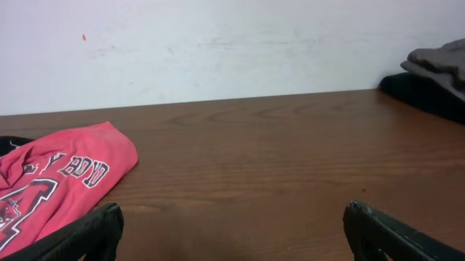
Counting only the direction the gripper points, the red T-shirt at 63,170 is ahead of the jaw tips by 22 cm.
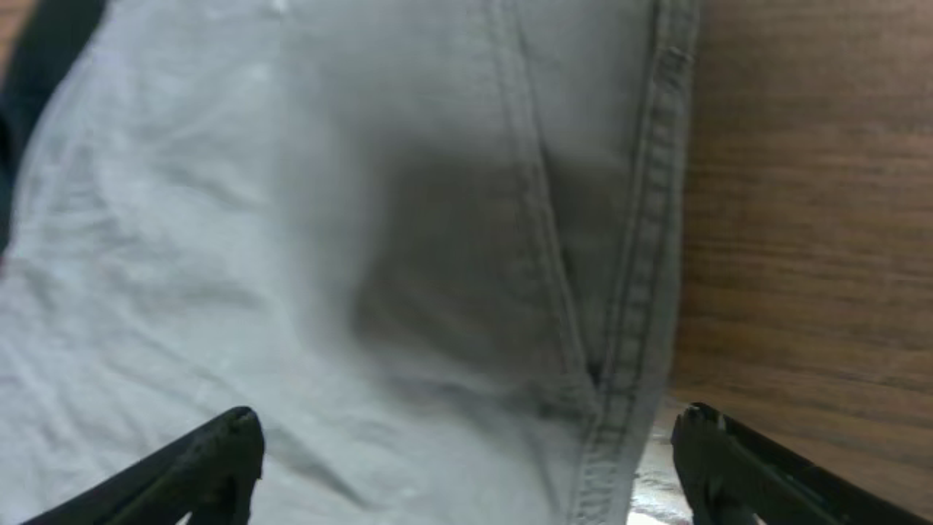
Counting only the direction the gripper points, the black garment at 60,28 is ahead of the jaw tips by 17 cm.
